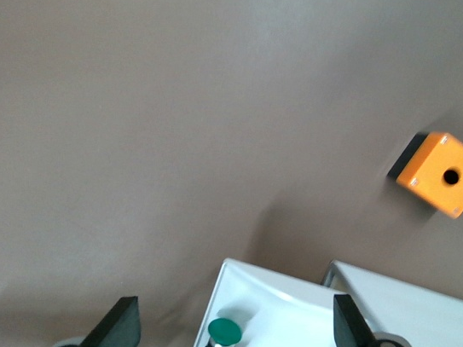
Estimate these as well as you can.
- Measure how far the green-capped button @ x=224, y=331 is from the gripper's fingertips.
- approx 8.4 inches
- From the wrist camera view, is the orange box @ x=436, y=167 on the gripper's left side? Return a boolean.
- False
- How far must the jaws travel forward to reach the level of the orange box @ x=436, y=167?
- Looks like 8.7 inches.
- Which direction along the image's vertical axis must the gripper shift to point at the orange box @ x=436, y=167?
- Camera frame says up.
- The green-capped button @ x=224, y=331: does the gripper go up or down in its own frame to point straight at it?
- Move the gripper down.
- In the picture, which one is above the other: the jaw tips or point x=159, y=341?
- In the picture, the jaw tips are above point x=159, y=341.
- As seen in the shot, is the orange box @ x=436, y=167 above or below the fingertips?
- In the shot, the orange box @ x=436, y=167 is above the fingertips.
